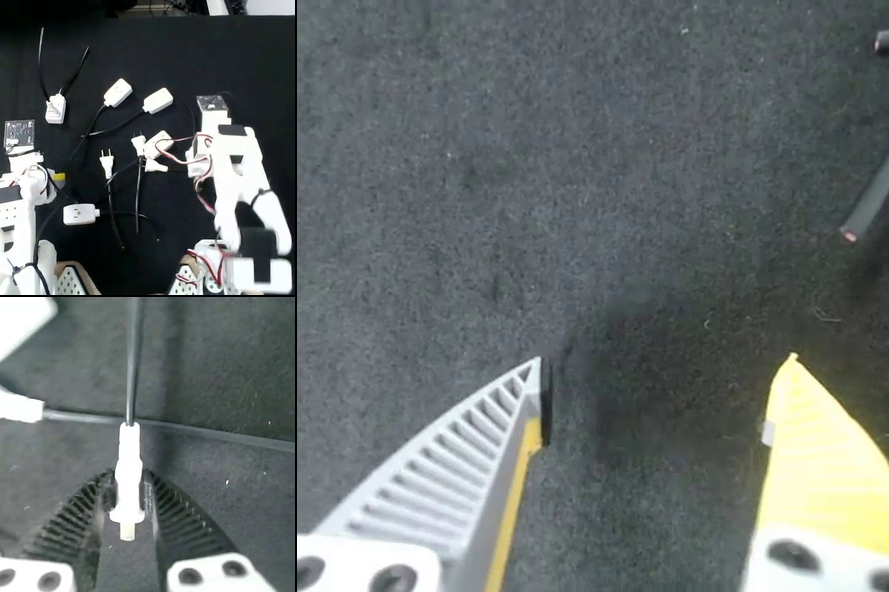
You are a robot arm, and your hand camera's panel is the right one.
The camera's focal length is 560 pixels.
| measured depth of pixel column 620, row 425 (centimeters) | 15 |
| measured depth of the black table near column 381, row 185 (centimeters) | 15 |
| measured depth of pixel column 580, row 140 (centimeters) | 14 |
